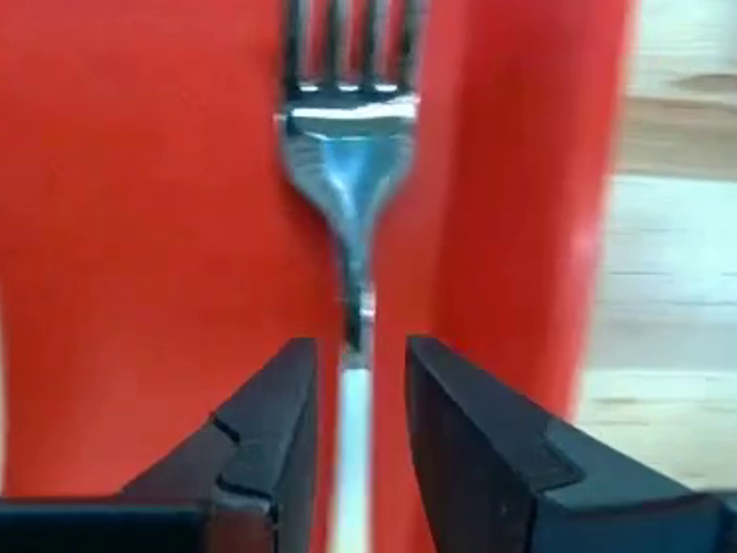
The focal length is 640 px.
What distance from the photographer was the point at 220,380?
13.0 cm

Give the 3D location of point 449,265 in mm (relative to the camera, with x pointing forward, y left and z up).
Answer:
(135, -16, 2)

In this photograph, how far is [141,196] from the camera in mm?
118

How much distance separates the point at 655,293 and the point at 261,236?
0.090 meters

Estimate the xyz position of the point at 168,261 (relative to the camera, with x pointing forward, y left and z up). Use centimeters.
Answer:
(12.2, 3.9, 0.3)

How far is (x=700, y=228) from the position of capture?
151mm

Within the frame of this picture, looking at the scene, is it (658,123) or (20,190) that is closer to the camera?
(20,190)

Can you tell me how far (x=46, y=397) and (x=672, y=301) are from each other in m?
0.138

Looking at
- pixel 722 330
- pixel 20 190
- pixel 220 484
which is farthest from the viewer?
pixel 722 330

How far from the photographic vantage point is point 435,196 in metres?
0.132

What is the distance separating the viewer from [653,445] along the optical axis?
0.162m

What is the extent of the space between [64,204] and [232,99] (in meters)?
0.037

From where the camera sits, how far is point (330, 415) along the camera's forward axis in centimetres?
13.6

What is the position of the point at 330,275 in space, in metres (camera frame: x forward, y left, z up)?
(0.131, 0.008, 0.000)

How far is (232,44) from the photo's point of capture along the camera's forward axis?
0.116m

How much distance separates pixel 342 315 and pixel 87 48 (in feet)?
0.230

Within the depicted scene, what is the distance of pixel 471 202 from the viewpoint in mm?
130

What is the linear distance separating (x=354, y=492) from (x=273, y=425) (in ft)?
0.235

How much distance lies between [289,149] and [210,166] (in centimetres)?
1.6

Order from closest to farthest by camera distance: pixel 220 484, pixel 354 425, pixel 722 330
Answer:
pixel 220 484 < pixel 354 425 < pixel 722 330

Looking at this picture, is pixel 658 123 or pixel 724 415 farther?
pixel 724 415

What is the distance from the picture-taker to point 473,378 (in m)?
0.090

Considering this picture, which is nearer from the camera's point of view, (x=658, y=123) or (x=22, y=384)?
(x=22, y=384)
